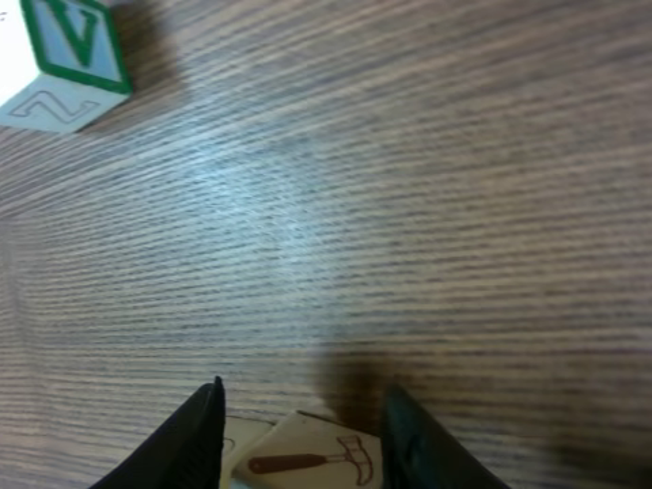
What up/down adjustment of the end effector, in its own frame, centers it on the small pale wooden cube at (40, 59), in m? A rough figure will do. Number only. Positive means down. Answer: -0.07
